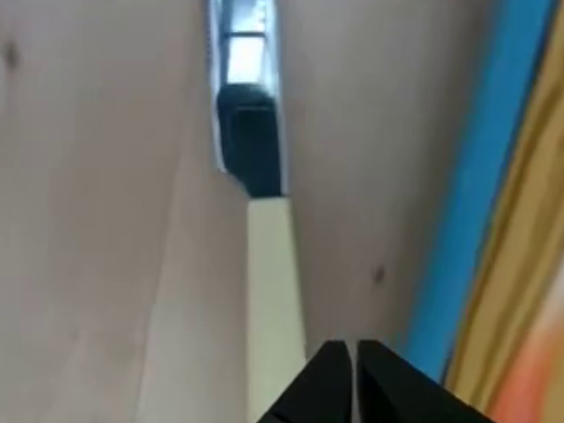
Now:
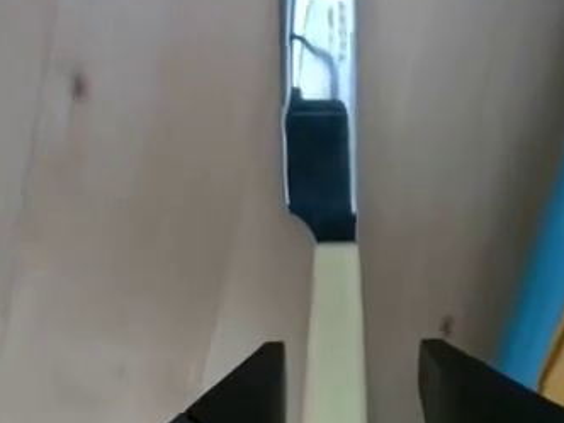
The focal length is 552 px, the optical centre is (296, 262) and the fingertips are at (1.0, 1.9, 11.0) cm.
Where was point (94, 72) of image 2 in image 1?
[26, 43]
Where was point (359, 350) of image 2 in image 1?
[293, 298]
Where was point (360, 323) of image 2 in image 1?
[293, 272]
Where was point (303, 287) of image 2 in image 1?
[238, 241]
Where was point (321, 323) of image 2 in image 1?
[258, 275]
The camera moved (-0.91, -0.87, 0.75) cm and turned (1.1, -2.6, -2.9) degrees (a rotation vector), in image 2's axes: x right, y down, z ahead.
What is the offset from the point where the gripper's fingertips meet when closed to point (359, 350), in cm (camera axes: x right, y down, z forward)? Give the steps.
Match in image 1: (293, 298)
Lens distortion: small
With the camera's turn undone = (293, 298) rotated by (-1.1, 2.6, 2.9) degrees = (316, 309)
Shift in x = 316 - 359 = -43 px
Pixels from centre = 316 - 296 = 20 px
Depth = (focal length · move right - pixels from centre · move ahead) / shift = (552 · (-0.91) - 20 · 0.75) / (-43) = (-502.32 - 15) / (-43) = -517.32 / (-43) = 12.0 cm
Right of the camera = (x - centre x) · depth / focal length = (359 - 296) · 12.0 / 552 = 1.4 cm
Down from the camera = (y - centre y) · depth / focal length = (350 - 262) · 12.0 / 552 = 1.9 cm
From the fingertips = (right, down, depth) - fingertips = (1.4, 1.9, 12.0) - (1.0, 1.9, 11.0) = (0.4, 0.0, 1.0) cm
Between the fingers? maybe
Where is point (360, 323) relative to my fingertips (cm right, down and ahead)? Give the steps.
Match in image 1: (293, 272)
Lens distortion: small
With the camera's turn undone = (293, 272) rotated by (-1.1, 2.6, 2.9) degrees = (317, 283)
Shift in x = 317 - 360 = -43 px
Pixels from centre = 317 - 296 = 21 px
Depth = (focal length · move right - pixels from centre · move ahead) / shift = (552 · (-0.91) - 21 · 0.75) / (-43) = (-502.32 - 15.75) / (-43) = -518.07 / (-43) = 12.0 cm
Right of the camera = (x - centre x) · depth / focal length = (360 - 296) · 12.0 / 552 = 1.4 cm
Down from the camera = (y - centre y) · depth / focal length = (323 - 262) · 12.0 / 552 = 1.3 cm
From the fingertips = (right, down, depth) - fingertips = (1.4, 1.3, 12.0) - (1.0, 1.9, 11.0) = (0.4, -0.6, 1.0) cm
Between the fingers? maybe
